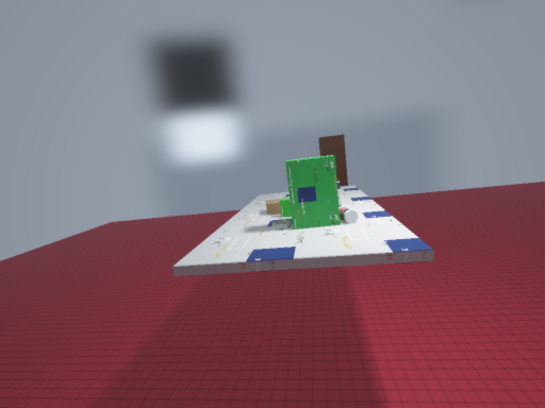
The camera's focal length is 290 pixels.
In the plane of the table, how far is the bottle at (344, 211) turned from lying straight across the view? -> 81°
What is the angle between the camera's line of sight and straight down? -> 81°
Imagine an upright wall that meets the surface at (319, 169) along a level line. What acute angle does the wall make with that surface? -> 0°
